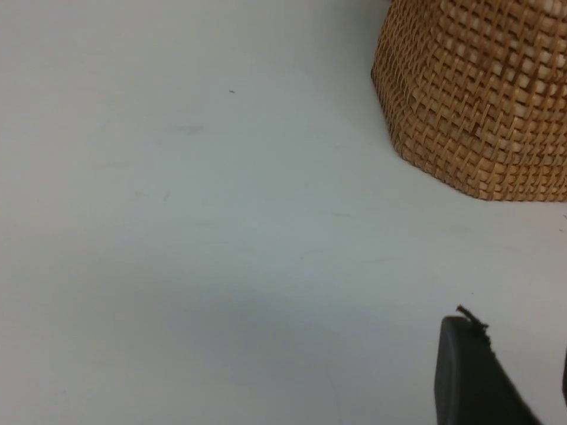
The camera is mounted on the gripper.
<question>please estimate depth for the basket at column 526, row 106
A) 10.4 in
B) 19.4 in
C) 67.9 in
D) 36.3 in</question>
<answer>A) 10.4 in</answer>
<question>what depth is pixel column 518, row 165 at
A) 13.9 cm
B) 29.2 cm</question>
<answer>B) 29.2 cm</answer>
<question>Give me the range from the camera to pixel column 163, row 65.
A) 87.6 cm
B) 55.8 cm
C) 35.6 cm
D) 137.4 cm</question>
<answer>C) 35.6 cm</answer>
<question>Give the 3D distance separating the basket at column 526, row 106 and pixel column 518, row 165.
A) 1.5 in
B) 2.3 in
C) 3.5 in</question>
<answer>A) 1.5 in</answer>
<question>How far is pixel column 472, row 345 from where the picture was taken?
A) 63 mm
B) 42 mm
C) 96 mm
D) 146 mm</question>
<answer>C) 96 mm</answer>
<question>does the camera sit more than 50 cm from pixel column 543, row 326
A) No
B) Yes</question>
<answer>A) No</answer>
